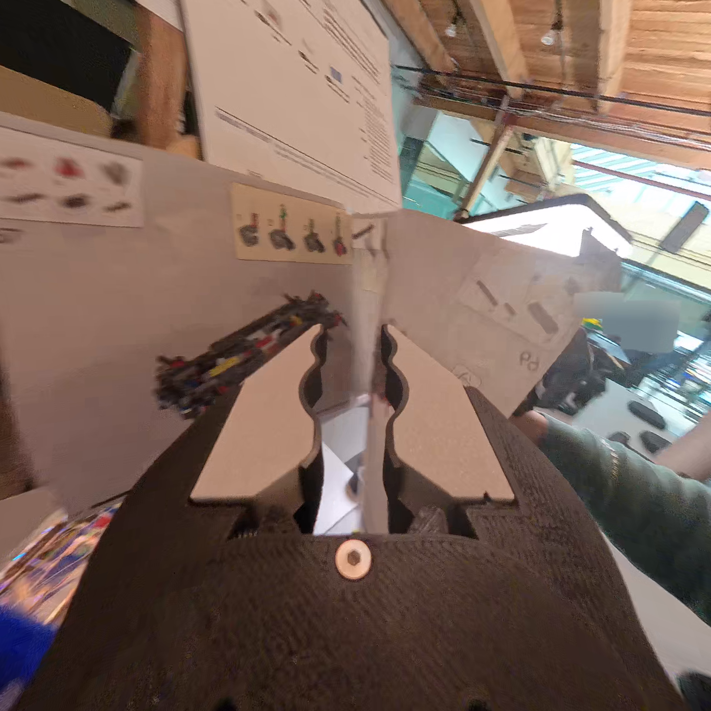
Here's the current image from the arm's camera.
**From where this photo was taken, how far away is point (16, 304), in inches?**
About 4.8 inches.

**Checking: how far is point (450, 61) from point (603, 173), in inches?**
About 119.3 inches.

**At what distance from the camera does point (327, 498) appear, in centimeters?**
About 41.2 centimeters.

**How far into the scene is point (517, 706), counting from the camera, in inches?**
About 1.5 inches.

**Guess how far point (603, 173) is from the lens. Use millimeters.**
About 4869 millimeters.

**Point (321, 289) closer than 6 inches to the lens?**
No.

